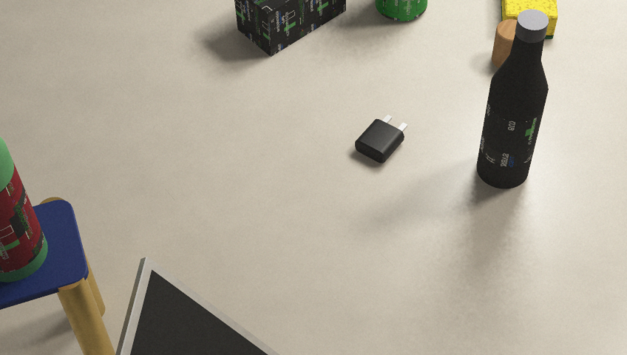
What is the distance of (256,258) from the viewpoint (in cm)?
105.8

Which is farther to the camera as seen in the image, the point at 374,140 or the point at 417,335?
the point at 374,140

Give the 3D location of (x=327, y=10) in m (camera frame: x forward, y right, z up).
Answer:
(1.271, 0.019, 0.218)

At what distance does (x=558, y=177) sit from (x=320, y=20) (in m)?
0.375

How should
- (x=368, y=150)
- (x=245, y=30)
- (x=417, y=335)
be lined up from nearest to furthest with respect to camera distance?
(x=417, y=335) < (x=368, y=150) < (x=245, y=30)

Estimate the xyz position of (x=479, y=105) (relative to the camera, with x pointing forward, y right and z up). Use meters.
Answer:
(1.189, 0.203, 0.088)

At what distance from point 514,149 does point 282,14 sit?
34.7 centimetres

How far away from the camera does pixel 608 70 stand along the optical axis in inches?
48.05

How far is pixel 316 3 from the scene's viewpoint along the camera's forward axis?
1244mm

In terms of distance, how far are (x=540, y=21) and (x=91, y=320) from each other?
20.08 inches

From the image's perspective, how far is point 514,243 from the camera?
106.2 cm

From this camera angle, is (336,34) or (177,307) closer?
(177,307)

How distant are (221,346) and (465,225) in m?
0.331

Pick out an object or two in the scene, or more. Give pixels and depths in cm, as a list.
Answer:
- bottle (514, 106): 100.2 cm

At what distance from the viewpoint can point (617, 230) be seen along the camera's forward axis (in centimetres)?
107.0

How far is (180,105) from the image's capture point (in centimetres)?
120.1

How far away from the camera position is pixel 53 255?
0.849 meters

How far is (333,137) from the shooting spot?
45.78 inches
